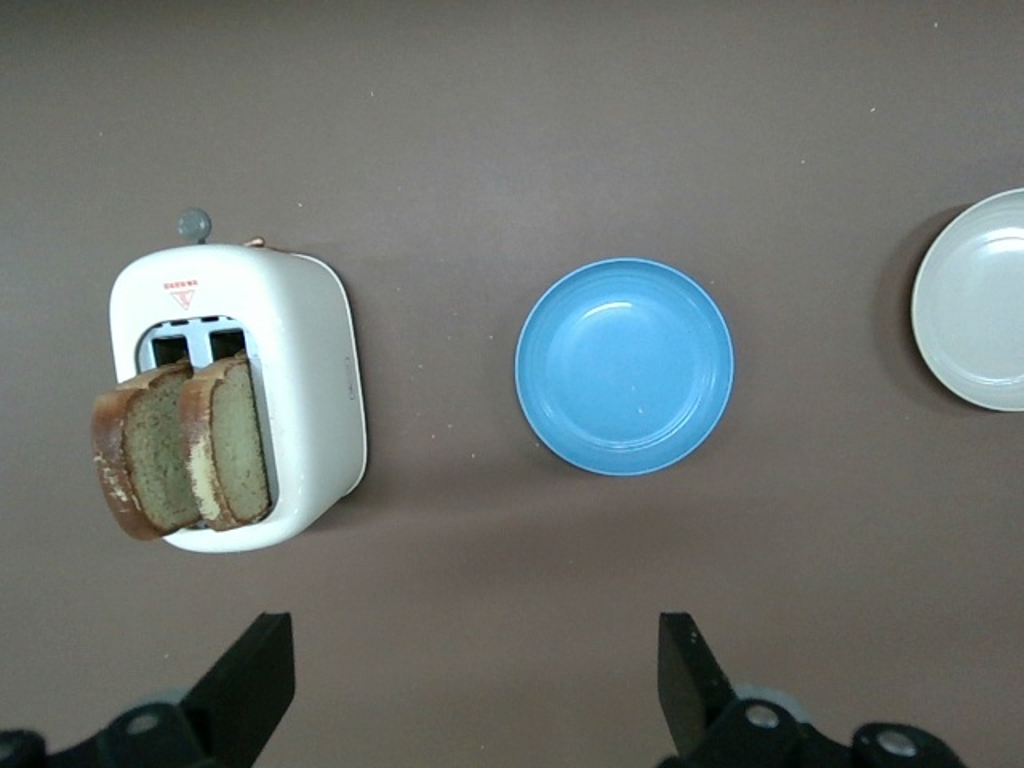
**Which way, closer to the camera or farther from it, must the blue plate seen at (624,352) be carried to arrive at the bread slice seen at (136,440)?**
closer

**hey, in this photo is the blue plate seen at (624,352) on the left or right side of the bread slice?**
right

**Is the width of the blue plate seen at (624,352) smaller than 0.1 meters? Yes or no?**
no

